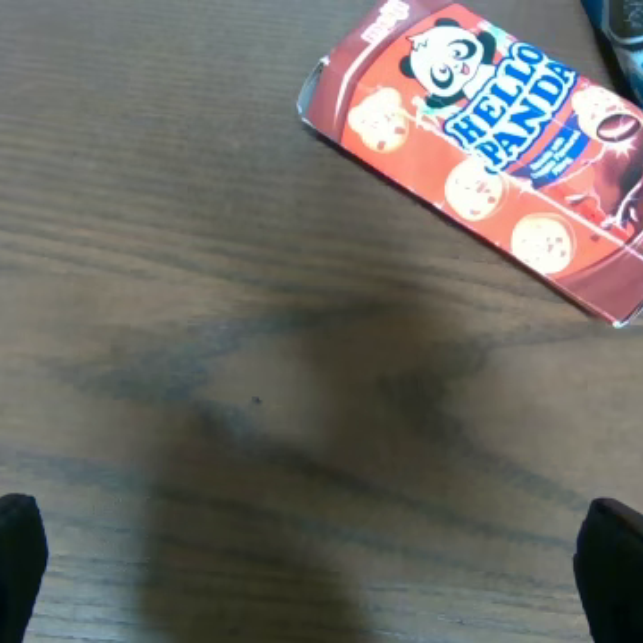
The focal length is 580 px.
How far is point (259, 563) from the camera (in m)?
0.184
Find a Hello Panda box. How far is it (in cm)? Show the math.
Location: (574, 181)
Endpoints: (460, 224), (561, 63)
Apparent span = √((561 - 460)² + (224 - 63)²) = 190 px
True span ≈ 6.8 cm
Distance from the camera = focal length × true span / apparent span = 580 × 6.8 / 190 = 20.8 cm
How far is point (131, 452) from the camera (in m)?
0.194
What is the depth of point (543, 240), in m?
0.199
